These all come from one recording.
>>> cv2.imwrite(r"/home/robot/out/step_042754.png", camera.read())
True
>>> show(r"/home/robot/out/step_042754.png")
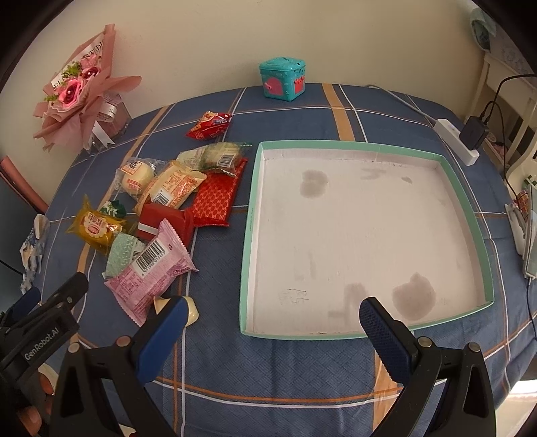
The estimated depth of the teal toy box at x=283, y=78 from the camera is 12.3 inches.
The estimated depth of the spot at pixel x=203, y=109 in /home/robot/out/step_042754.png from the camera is 15.1 inches.
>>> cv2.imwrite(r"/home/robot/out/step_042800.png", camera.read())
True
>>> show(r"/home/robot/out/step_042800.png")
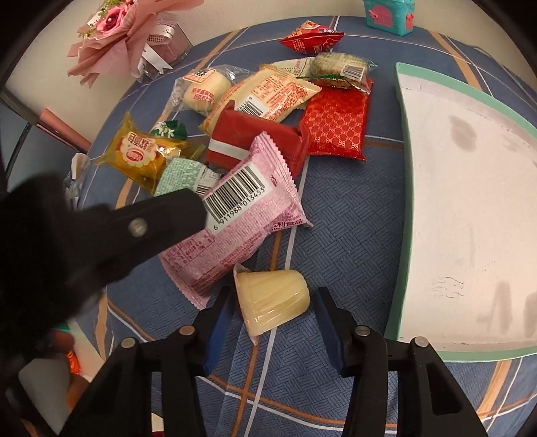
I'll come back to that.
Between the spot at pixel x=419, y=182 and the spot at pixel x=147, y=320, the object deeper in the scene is the spot at pixel x=147, y=320.
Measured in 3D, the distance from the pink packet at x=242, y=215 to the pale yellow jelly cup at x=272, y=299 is 1.8 inches.
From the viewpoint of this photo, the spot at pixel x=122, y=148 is 5.6 inches away.
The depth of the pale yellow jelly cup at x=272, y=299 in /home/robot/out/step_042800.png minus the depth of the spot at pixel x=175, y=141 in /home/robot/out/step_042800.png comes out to -2.7 inches.
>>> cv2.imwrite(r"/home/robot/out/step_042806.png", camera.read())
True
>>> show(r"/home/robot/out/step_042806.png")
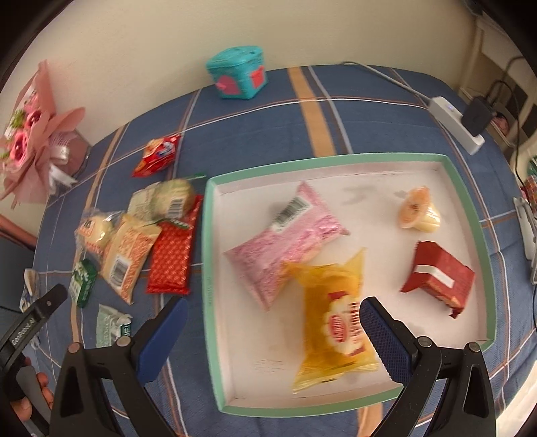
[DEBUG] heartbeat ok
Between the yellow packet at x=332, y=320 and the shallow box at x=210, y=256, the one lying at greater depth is the shallow box.
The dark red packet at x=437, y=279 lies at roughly 5.4 inches from the camera.
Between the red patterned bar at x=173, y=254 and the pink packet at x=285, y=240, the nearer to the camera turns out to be the pink packet.
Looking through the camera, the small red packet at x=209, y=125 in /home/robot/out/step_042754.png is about 10.9 inches away.
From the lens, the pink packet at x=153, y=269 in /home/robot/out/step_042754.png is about 6.9 inches away.
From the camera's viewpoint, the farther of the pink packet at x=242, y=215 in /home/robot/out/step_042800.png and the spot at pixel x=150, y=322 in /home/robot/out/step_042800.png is the spot at pixel x=150, y=322 in /home/robot/out/step_042800.png.
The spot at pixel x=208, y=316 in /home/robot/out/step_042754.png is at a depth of 7.5 inches.
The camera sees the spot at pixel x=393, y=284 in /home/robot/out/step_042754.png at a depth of 7.2 inches.
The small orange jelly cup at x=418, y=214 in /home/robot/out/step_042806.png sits 6.1 inches from the camera.
